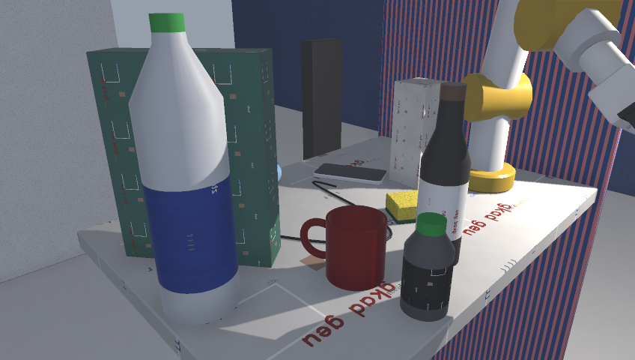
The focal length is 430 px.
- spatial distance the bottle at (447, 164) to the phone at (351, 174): 0.357m
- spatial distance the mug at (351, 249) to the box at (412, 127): 0.353m
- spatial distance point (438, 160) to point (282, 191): 0.357m
